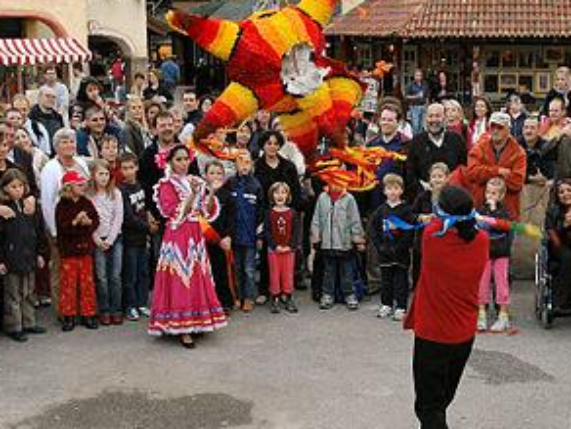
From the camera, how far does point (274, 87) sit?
946 cm

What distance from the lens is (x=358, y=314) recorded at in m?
10.1

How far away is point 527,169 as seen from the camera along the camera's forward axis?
1096 centimetres

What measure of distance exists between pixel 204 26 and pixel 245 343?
2.77 metres

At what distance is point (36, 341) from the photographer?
926 centimetres

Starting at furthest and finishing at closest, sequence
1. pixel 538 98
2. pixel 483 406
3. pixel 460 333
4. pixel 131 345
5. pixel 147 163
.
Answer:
pixel 538 98
pixel 147 163
pixel 131 345
pixel 483 406
pixel 460 333

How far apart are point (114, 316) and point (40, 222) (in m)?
1.09

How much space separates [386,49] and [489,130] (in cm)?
1475

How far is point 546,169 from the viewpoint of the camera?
1029 centimetres

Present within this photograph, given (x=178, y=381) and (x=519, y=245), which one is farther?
(x=519, y=245)

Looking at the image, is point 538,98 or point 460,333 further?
point 538,98

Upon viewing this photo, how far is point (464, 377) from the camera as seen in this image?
26.6ft

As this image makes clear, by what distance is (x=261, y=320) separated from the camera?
32.6ft

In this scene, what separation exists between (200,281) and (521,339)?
286cm

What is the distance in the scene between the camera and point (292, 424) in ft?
23.2

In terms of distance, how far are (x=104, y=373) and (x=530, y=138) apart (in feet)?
17.0

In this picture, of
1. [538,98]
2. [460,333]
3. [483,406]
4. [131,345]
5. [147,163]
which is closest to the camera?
[460,333]

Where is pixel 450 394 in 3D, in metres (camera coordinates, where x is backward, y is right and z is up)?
(-5.99, 0.96, -1.04)

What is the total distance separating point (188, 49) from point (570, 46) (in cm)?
1918

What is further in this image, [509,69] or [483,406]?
[509,69]

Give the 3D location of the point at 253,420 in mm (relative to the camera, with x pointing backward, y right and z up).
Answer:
(-7195, -221, -1413)

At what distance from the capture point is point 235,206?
1009 cm

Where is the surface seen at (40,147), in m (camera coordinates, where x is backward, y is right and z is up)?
(-11.33, -2.60, 0.70)
